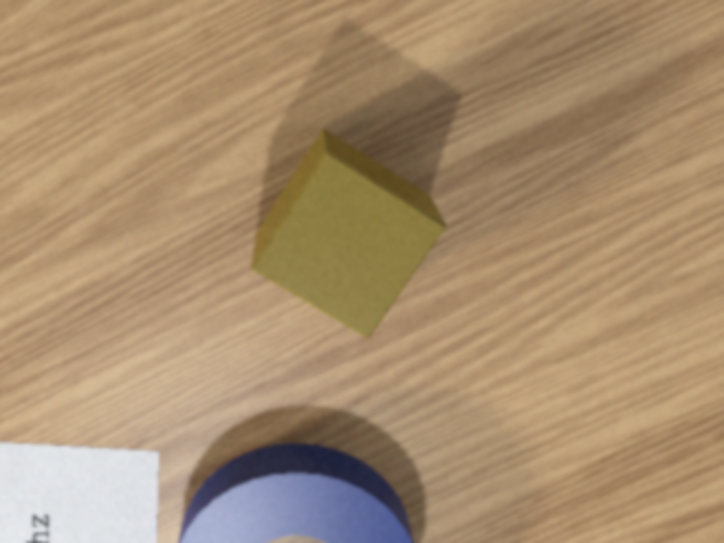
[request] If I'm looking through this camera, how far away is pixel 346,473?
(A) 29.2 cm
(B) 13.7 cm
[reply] (A) 29.2 cm
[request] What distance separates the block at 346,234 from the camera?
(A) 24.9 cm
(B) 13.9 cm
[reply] (A) 24.9 cm
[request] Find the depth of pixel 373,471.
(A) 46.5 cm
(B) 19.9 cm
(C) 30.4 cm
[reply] (C) 30.4 cm
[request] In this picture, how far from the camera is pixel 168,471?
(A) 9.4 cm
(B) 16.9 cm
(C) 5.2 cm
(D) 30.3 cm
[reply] (D) 30.3 cm
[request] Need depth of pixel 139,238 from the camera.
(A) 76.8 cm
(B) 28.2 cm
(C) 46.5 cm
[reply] (B) 28.2 cm
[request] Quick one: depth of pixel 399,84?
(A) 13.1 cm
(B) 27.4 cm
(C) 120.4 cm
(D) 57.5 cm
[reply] (B) 27.4 cm
